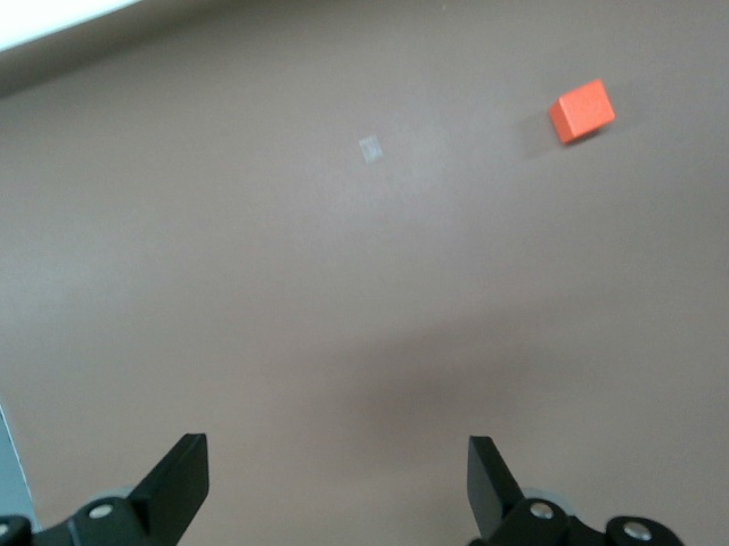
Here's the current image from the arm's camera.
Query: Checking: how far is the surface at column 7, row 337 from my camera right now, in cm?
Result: Roughly 69.0 cm from the viewpoint.
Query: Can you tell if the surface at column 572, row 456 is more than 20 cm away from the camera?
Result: Yes
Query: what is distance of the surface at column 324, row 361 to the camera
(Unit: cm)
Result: Looks like 62.6 cm.
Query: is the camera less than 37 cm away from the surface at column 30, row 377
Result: No
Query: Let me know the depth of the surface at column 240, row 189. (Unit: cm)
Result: Approximately 61.3 cm.
